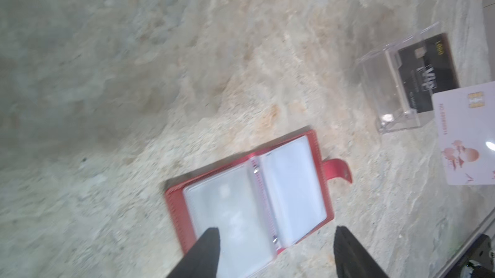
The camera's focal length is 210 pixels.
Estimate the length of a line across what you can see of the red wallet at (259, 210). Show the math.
True size ~ 19.5 cm
Edges: (180, 242), (350, 174)
Size in pixels = sqrt((350 - 180)**2 + (242 - 174)**2) = 183 px
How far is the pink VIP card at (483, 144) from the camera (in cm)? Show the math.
True size ~ 8.6 cm
Edges: (480, 84), (486, 184)
Size in pixels = sqrt((486 - 480)**2 + (184 - 84)**2) = 100 px
Distance from the camera = focal length * true size / size in pixels = 210 * 8.6 / 100 = 18.1 cm
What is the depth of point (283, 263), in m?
0.224
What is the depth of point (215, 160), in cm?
19.5
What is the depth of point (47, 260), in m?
0.140
